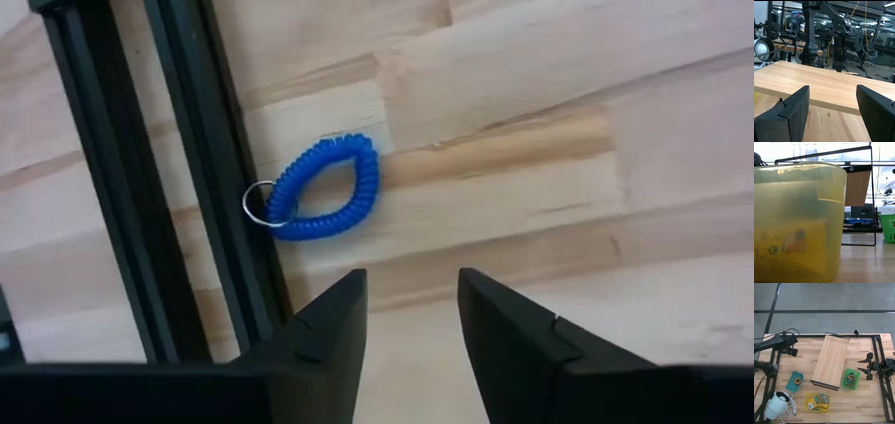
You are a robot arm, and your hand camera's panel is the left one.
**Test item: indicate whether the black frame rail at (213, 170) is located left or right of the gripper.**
Left

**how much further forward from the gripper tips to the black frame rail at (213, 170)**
Approximately 6.5 cm

